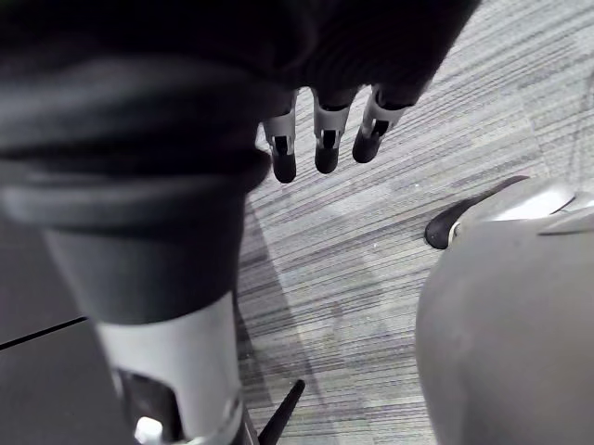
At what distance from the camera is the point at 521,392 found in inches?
3.78

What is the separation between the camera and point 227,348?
2.75 inches

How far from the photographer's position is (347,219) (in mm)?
603

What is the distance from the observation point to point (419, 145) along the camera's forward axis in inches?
20.83

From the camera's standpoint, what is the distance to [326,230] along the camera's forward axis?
625 millimetres

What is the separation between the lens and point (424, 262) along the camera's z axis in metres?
0.55

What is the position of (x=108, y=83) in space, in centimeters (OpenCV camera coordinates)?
(-2.4, -2.0, 3.7)

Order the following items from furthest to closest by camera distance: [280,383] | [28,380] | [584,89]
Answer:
[280,383]
[584,89]
[28,380]

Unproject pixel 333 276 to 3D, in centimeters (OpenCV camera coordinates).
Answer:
(10.0, 10.0, 63.0)

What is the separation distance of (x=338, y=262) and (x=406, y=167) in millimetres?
241

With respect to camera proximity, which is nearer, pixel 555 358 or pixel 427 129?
pixel 555 358

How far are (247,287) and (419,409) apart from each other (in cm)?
47.0

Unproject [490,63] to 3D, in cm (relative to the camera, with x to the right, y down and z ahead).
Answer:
(34.3, -28.9, 47.0)

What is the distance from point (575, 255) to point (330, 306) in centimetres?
54.7

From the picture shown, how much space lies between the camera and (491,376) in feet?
0.35

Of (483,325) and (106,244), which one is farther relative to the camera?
(483,325)

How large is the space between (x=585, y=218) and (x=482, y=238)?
1.86 inches

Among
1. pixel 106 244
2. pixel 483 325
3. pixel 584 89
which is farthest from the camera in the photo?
pixel 584 89

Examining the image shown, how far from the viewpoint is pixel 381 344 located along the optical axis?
0.60 metres

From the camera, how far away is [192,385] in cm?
6.4

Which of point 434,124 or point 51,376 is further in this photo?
point 434,124

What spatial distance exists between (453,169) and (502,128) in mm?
96

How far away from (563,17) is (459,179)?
0.29 metres
